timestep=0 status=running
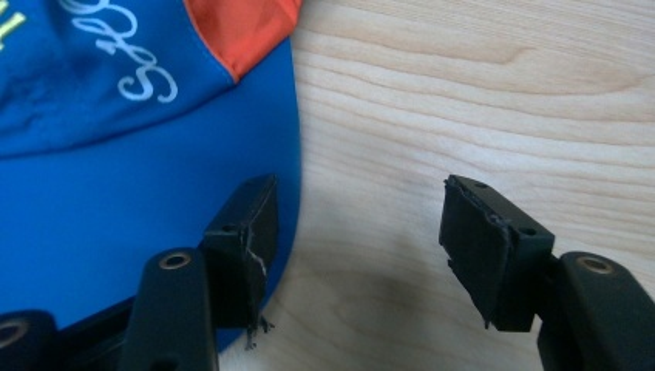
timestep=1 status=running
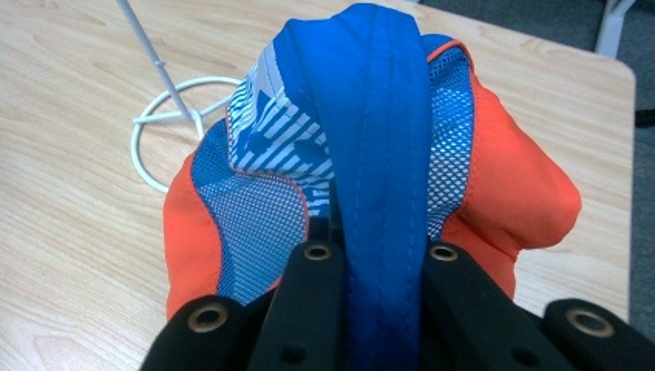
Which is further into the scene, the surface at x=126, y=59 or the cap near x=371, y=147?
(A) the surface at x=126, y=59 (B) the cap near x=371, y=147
(A) the surface at x=126, y=59
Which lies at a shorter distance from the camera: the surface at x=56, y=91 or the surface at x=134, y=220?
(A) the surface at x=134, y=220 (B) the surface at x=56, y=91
(A) the surface at x=134, y=220
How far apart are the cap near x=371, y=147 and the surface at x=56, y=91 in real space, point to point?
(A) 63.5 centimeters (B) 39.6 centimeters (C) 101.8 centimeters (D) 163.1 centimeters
(B) 39.6 centimeters
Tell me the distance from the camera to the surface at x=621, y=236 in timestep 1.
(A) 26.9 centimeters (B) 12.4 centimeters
(A) 26.9 centimeters
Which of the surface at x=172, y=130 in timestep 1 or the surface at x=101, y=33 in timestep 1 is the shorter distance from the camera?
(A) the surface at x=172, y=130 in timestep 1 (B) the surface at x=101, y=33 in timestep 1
(A) the surface at x=172, y=130 in timestep 1
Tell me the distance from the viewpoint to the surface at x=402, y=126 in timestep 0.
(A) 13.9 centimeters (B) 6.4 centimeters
(A) 13.9 centimeters
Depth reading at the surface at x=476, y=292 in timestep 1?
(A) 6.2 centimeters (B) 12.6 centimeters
(A) 6.2 centimeters
